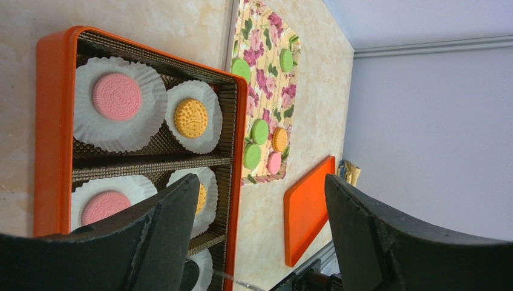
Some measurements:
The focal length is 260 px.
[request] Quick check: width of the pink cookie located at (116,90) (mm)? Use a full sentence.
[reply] The span of the pink cookie located at (116,90) from edge to edge is 43 mm.
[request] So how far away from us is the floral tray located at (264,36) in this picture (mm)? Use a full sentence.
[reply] Measured from the camera, the floral tray located at (264,36) is 457 mm away.
